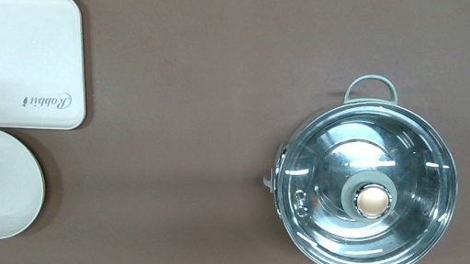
**Question:** Hey, how wide's the pot, in centimeters? Return JSON.
**Answer:** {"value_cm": 24.0}

**Question:** What's the range from the camera to the pot, in centimeters? Return JSON.
**Answer:** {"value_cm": 43.1}

